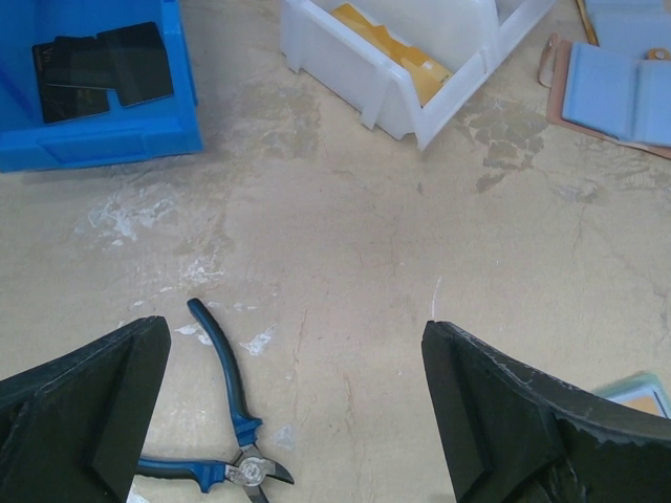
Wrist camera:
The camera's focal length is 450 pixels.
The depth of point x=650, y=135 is 44.4 cm.
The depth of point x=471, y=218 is 40.3 cm.
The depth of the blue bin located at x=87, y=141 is 32.2 cm.
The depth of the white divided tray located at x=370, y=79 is 36.8 cm.
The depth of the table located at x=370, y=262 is 37.6 cm.
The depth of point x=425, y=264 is 38.3 cm.
